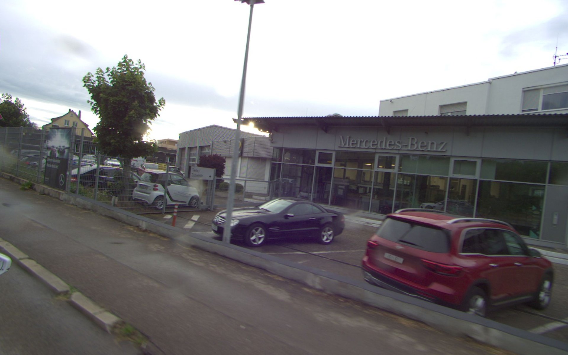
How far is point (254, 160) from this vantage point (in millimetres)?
26210

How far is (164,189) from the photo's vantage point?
12.3 metres

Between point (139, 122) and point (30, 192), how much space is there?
4.04 m

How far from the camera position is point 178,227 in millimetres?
9586

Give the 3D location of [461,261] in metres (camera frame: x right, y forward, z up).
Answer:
(2.58, 4.26, -1.08)

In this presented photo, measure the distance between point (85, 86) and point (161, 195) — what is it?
15.5 ft

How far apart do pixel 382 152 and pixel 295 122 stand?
18.2ft

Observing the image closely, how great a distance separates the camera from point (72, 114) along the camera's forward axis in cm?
7474

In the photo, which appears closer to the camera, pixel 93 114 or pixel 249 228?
pixel 249 228

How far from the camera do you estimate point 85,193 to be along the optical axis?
9267mm

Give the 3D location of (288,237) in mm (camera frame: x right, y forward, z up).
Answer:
(89, 8666, -1492)

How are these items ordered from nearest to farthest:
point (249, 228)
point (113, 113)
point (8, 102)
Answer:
point (249, 228) < point (113, 113) < point (8, 102)

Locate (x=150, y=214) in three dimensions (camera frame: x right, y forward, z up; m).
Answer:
(-5.08, 11.02, -1.05)

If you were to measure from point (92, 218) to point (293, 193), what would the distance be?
15.8 metres

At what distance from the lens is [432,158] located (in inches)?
586

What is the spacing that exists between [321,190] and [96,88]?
17622mm

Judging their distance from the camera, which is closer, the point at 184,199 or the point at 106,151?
the point at 106,151

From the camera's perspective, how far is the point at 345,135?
16.8m

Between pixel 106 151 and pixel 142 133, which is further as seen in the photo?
pixel 106 151

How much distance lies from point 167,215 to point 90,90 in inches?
208

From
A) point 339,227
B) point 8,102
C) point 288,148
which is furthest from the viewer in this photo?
point 8,102

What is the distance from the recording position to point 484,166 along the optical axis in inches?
539

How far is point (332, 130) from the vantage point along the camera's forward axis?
17173 mm
